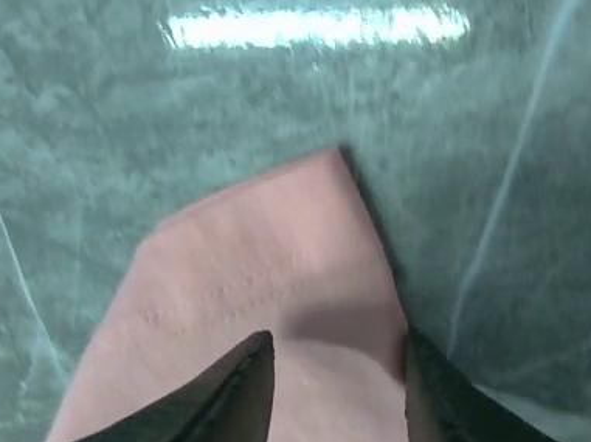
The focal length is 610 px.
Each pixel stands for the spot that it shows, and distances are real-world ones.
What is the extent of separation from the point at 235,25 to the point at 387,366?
0.290 feet

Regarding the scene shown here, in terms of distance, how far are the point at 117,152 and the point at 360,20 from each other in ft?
0.249

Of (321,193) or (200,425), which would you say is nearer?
(200,425)

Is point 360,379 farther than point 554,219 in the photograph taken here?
Yes

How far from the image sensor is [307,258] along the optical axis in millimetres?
149

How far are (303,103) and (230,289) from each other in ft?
0.175

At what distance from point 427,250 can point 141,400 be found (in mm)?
106

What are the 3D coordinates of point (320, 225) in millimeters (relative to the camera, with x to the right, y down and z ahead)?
(6, 1, 145)

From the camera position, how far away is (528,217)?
12.5 cm

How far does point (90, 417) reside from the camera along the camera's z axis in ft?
0.671

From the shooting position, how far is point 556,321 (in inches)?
5.06

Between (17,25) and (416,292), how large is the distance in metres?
0.123

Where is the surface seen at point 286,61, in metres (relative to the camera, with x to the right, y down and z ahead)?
(-0.002, -0.035, 0.139)

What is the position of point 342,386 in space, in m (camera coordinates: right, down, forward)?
(0.012, 0.044, 0.158)

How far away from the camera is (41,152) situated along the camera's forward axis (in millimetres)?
180

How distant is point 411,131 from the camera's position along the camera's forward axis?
0.427 ft

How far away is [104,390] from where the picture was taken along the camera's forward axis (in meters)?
0.197

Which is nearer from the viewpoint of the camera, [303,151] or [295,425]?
[303,151]

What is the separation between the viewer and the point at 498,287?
13.2 centimetres

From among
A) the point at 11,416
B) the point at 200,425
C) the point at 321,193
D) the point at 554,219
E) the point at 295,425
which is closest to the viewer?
the point at 200,425

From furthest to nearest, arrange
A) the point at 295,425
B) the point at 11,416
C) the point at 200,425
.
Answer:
the point at 11,416 > the point at 295,425 > the point at 200,425

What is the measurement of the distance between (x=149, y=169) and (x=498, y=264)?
0.302ft

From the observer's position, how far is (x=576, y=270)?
0.404 ft
